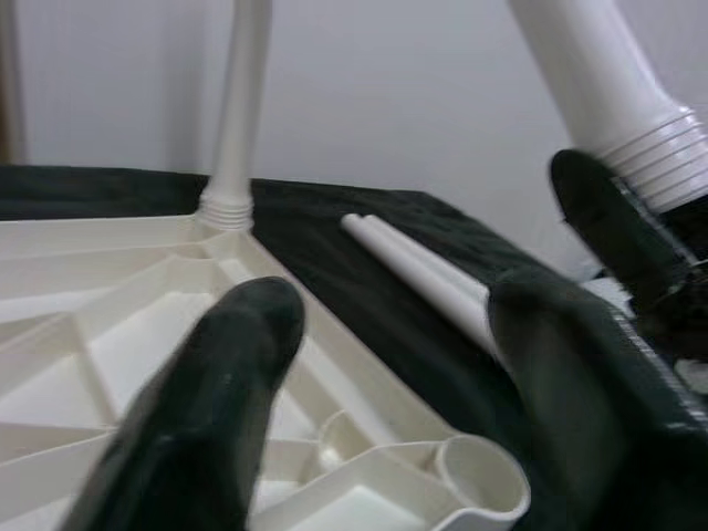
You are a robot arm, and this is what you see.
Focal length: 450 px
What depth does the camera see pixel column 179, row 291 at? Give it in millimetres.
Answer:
Approximately 351 mm.
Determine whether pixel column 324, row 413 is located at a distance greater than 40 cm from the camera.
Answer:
no
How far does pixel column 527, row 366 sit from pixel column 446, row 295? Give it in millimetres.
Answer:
It's about 366 mm.
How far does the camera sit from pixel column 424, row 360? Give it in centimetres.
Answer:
Pixel column 424, row 360 sits about 38.1 cm away.
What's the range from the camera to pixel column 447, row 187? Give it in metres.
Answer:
Approximately 0.842 m.
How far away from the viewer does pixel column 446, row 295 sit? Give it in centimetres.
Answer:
It's 44.6 cm away.
